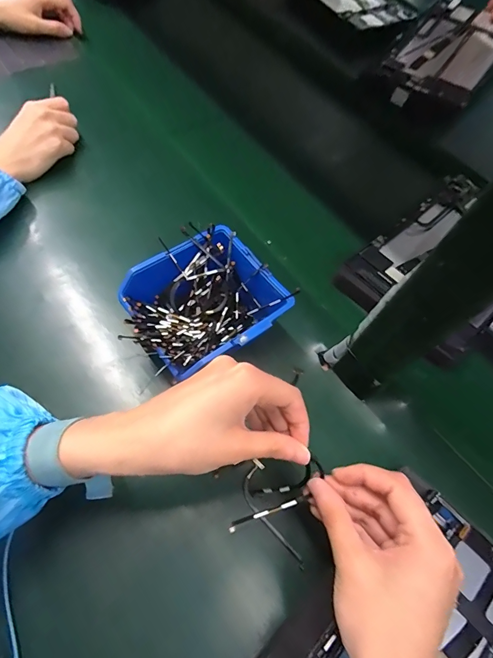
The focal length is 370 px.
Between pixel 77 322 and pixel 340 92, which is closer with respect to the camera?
pixel 77 322

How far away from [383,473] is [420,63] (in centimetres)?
68.4

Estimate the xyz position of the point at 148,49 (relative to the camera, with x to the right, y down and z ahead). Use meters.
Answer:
(-0.180, -0.506, 0.693)

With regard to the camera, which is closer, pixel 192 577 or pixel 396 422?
pixel 192 577

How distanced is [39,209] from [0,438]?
0.314 meters

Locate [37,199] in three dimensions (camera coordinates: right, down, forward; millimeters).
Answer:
(-247, -150, 432)

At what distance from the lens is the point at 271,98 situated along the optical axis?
77.9 cm

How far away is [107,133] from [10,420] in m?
0.448

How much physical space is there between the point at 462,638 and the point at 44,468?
31.1 cm

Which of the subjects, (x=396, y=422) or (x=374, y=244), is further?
(x=374, y=244)

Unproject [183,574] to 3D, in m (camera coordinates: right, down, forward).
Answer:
(-0.050, 0.196, 0.285)

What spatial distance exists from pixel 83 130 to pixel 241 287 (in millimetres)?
330

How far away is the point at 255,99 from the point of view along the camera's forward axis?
0.781 metres

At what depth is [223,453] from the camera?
212mm

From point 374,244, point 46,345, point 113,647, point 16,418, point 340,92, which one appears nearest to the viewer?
point 16,418

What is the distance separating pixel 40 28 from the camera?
1.868 feet

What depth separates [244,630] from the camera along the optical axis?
26.3cm

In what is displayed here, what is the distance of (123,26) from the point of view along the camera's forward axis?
70.0 centimetres

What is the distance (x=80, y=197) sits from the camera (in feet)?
1.520

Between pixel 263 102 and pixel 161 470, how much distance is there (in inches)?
31.34

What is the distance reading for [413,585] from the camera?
0.192 metres

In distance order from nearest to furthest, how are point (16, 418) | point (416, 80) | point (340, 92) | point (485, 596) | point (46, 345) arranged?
point (16, 418) < point (485, 596) < point (46, 345) < point (416, 80) < point (340, 92)

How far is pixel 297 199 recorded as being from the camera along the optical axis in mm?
746
